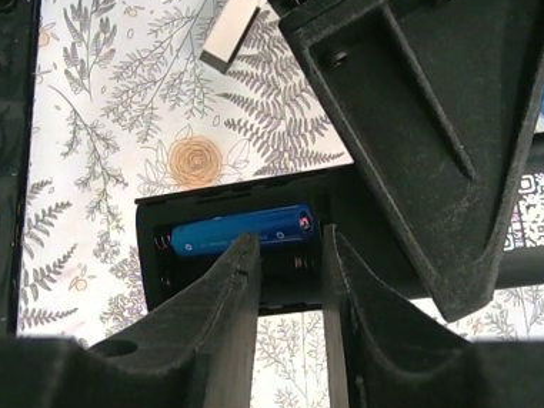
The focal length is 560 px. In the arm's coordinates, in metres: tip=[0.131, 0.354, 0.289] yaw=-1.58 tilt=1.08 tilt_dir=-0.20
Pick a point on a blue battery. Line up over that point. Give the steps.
Blue battery: pixel (287, 224)
Going straight down, the gripper lands at: (283, 243)
Offset right in the picture ≈ 0.000 m
Offset up in the picture ≈ 0.005 m
Picture right, in the arm's axes = (cos(yaw), sin(yaw)) = (cos(-1.58), sin(-1.58)) = (-0.009, -1.000)
Picture up, in the arm's axes = (-sin(yaw), cos(yaw)) = (1.000, -0.009)
Move = offset right × picture right + offset up × picture up = 0.000 × (-0.009, -1.000) + 0.005 × (1.000, -0.009) = (0.005, 0.000) m
New position = tip + move = (0.131, 0.354) + (0.005, 0.000) = (0.136, 0.354) m
Distance to move = √(0.005² + 0.000²) = 0.005 m
Already lined up (within 0.02 m)? 0.005 < 0.02, so yes
